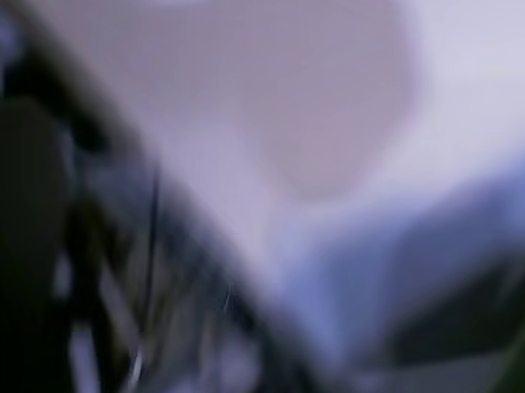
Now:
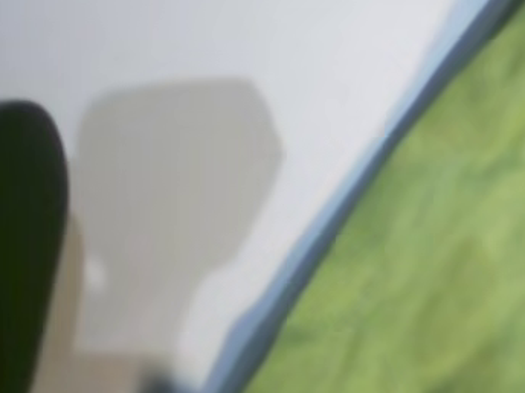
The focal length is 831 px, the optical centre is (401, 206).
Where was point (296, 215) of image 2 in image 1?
out of view
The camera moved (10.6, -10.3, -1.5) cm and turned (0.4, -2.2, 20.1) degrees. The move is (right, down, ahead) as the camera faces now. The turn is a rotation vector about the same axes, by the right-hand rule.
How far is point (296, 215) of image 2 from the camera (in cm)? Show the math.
Same point in image 1: out of view, so can't triangulate
Estimated depth ≈ 19.8 cm
